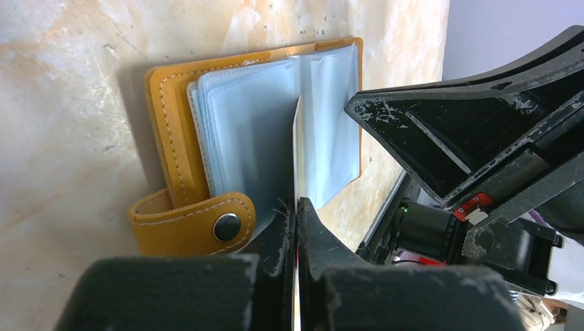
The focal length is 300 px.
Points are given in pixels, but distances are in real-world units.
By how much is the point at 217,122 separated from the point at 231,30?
39 millimetres

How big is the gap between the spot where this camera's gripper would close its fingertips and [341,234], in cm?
12.5

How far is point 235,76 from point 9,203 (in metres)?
0.074

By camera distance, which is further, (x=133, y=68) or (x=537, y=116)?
(x=537, y=116)

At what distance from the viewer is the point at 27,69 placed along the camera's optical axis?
7.0cm

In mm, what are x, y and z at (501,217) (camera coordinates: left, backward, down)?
(-103, -149, 26)

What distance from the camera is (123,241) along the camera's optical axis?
0.098 meters

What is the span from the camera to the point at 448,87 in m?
0.166

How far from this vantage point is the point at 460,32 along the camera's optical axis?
475 mm

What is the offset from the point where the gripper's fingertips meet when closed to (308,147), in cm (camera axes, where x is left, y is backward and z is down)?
(-0.6, -1.7, -2.9)

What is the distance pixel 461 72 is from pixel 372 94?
17.76 inches

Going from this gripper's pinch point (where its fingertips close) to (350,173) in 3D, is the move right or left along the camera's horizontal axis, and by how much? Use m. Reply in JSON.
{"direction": "right", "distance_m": 0.038}

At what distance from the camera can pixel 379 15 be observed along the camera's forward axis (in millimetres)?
227

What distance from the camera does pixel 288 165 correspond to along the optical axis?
6.04 inches

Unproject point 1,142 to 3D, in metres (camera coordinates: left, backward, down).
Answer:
(0.069, -0.069, -0.005)

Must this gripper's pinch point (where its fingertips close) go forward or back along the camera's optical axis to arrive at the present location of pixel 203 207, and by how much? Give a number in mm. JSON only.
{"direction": "back", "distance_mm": 55}

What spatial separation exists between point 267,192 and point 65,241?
76mm

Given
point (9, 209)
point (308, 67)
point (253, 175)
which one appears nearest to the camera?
point (9, 209)

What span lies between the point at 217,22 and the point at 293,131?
5.9 cm

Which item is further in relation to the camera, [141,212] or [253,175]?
[253,175]

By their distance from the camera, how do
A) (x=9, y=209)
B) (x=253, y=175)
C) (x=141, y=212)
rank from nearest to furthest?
1. (x=9, y=209)
2. (x=141, y=212)
3. (x=253, y=175)

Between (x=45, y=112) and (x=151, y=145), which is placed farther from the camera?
(x=151, y=145)

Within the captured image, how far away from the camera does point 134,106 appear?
3.63 inches

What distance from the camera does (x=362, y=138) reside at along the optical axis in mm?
253

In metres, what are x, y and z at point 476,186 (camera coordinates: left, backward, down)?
(-0.093, -0.154, 0.011)

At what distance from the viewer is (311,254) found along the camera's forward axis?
0.080m

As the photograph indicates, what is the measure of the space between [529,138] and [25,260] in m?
0.192
